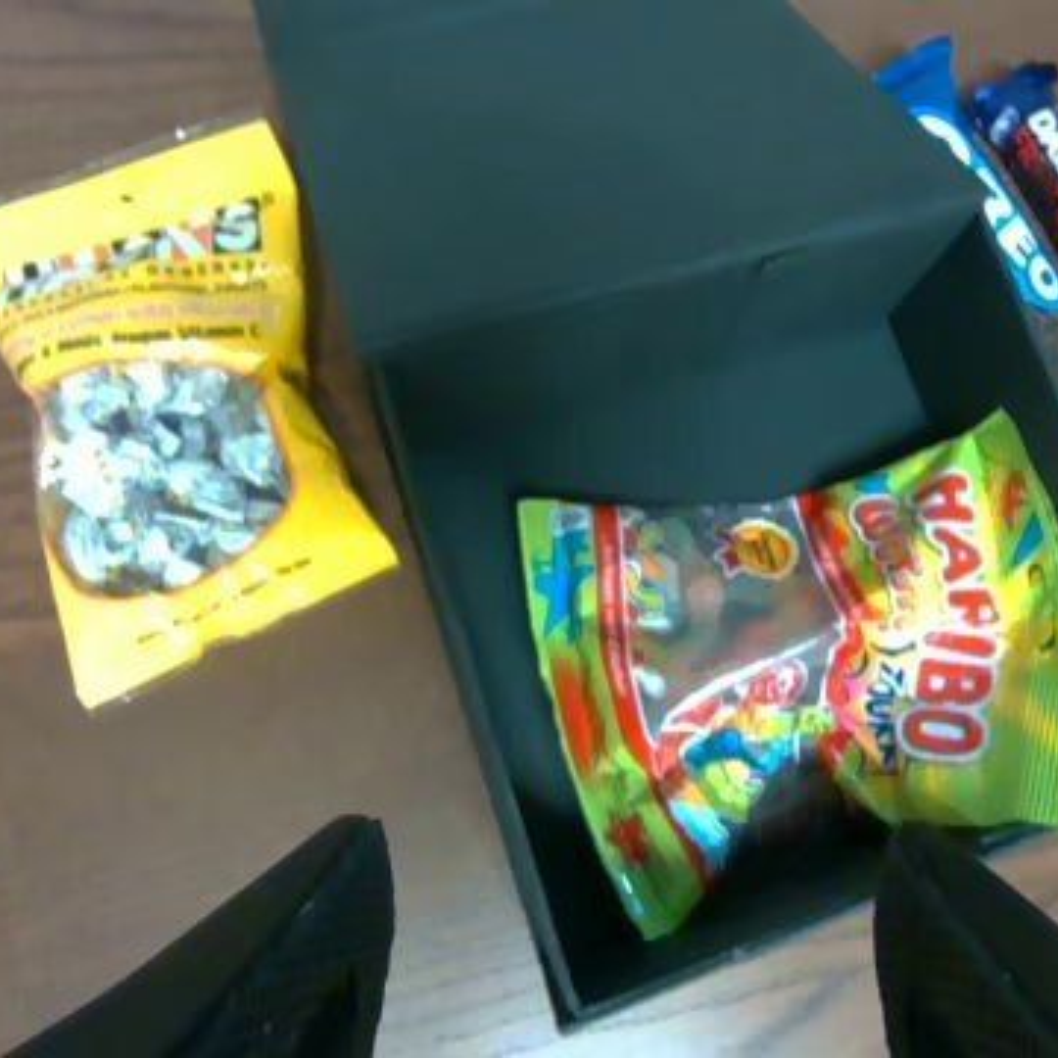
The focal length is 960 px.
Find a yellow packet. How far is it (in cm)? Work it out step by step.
Position in the image: (133, 265)
Edges: (36, 448), (303, 373)
Size in pixels = sqrt((303 - 36)^2 + (448 - 373)^2) = 277 px
Physical size ≈ 8.1 cm
Depth = focal length * physical size / size in pixels = 960 * 8.1 / 277 = 28.1 cm
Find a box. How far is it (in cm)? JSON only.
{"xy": [656, 239], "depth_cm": 27.6}
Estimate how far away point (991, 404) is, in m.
0.316
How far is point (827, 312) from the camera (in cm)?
33.2
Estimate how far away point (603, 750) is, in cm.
28.3
